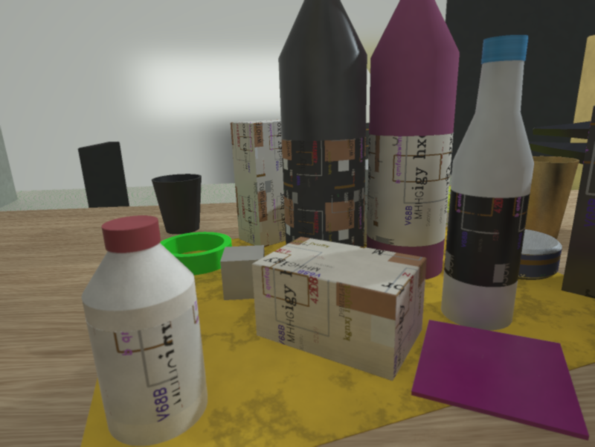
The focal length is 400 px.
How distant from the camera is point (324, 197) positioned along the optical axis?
1.276 feet

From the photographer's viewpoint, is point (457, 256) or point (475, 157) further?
point (457, 256)

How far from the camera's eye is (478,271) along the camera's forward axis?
324 mm

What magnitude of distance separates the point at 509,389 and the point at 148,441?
0.23 metres

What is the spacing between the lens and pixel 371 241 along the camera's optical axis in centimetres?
45.2

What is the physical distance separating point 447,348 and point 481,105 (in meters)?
0.19

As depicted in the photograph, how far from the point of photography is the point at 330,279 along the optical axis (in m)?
0.29

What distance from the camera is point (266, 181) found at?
530mm

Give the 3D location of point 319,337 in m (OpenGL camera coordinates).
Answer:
(0.017, -0.087, -0.302)

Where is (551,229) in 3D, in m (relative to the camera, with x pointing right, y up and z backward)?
(0.345, -0.009, -0.538)

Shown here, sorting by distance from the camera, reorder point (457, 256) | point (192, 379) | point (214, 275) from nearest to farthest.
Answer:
point (192, 379) → point (457, 256) → point (214, 275)

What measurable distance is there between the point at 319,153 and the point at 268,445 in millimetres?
248

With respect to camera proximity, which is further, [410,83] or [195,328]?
[410,83]

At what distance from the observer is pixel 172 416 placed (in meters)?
0.23

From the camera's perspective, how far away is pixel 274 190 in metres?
0.54

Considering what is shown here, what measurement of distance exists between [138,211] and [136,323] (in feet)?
1.99

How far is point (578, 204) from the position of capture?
37.4 centimetres
